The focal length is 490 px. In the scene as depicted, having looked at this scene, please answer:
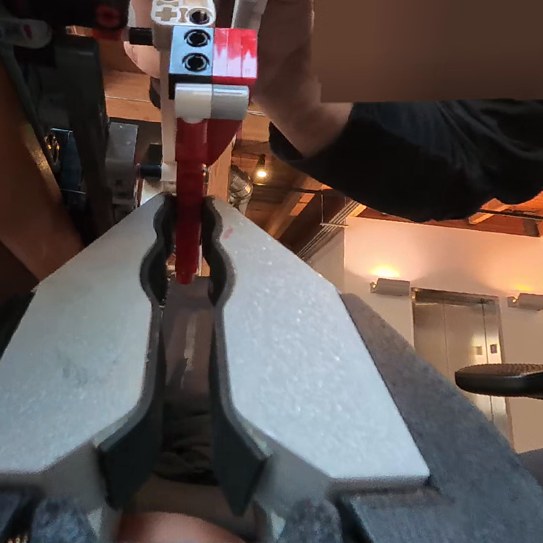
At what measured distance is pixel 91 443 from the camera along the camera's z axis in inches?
2.58

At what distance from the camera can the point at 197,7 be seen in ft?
0.365

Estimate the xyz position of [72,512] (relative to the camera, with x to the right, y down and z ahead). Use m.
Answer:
(-0.025, 0.029, 0.057)

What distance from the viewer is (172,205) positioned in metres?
0.124

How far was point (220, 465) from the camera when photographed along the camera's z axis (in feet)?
0.264

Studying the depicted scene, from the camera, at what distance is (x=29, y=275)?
129 millimetres

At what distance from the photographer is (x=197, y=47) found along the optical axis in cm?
10.7

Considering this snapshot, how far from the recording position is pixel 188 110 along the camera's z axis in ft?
0.351

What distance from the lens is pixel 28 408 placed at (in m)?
0.069

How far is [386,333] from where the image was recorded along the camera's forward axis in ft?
0.300
